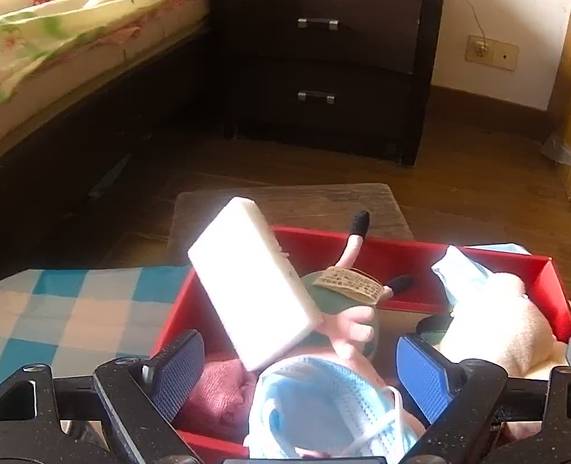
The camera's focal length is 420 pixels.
checking depth order, the point at (6, 165) or the point at (137, 404) nearer the camera? Answer: The point at (137, 404) is the nearer one.
the depth at the point at (55, 42)? Answer: Somewhere near 50.8 cm.
What distance is there between the point at (301, 410) and the point at (346, 148)? Answer: I'd say 95.7 cm.
